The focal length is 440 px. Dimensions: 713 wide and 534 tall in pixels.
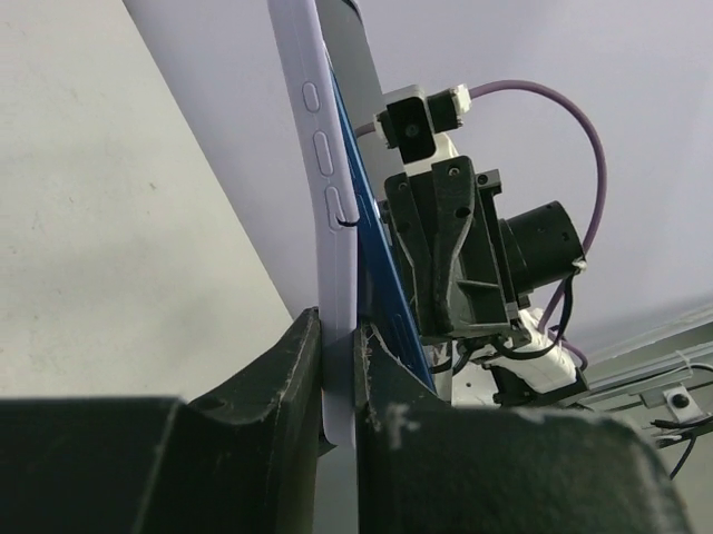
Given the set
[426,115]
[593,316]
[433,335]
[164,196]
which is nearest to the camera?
[433,335]

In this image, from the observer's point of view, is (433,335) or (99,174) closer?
(433,335)

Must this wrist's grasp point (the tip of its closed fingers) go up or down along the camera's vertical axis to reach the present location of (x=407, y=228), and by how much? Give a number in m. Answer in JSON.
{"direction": "up", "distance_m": 0.040}

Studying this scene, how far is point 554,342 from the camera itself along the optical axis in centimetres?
46.0

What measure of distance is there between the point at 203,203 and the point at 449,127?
1.782 feet

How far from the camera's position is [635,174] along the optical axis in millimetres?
744

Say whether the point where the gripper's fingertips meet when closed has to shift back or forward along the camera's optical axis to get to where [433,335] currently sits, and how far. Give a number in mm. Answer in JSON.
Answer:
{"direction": "forward", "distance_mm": 29}

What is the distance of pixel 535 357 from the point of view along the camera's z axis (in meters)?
0.449

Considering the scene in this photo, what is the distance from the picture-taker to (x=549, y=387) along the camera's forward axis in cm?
52.3

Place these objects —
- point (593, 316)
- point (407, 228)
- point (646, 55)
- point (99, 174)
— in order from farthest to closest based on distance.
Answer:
point (593, 316), point (646, 55), point (99, 174), point (407, 228)

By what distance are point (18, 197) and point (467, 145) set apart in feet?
2.134

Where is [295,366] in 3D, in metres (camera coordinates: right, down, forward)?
(-0.013, 0.021, 0.096)

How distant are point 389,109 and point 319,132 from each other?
0.593 ft

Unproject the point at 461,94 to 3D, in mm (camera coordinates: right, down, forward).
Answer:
(69, -115, 281)

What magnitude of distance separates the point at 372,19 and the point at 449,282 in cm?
69.0

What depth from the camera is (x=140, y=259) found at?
0.542 metres

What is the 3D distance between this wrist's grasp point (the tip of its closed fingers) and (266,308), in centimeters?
64.0

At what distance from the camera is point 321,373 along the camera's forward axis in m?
0.106

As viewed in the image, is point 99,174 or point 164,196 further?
point 164,196

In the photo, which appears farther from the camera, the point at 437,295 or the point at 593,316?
the point at 593,316

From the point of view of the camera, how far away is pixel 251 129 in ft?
2.651

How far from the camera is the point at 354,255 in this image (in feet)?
0.376

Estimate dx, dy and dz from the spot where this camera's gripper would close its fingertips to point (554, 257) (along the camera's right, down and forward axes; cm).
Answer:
(14.9, -2.8, 16.4)

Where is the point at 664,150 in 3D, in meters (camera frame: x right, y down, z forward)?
(0.522, -0.204, 0.728)

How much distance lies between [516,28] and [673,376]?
0.631m

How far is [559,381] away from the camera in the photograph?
1.677 feet

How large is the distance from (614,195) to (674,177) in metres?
0.097
